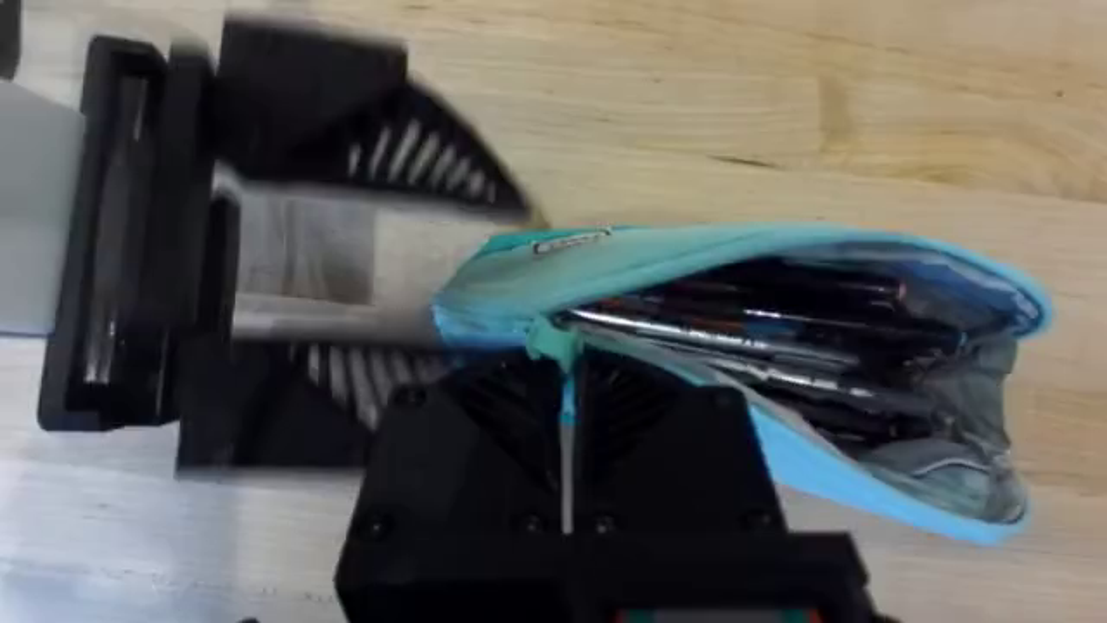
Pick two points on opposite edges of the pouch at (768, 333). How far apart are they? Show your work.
Actual size ≈ 22.0 cm
Opposite edges: (486, 245), (1002, 407)
Size in pixels = sqrt((1002 - 486)^2 + (407 - 245)^2) = 541 px
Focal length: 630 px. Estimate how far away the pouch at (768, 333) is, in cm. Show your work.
Distance from the camera = focal length * actual size / size in pixels = 630 * 22.0 / 541 = 25.6 cm
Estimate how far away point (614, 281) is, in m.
0.195
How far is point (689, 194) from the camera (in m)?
0.301
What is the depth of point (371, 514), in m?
0.130
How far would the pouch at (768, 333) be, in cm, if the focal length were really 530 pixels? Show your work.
Distance from the camera = focal length * actual size / size in pixels = 530 * 22.0 / 541 = 21.6 cm
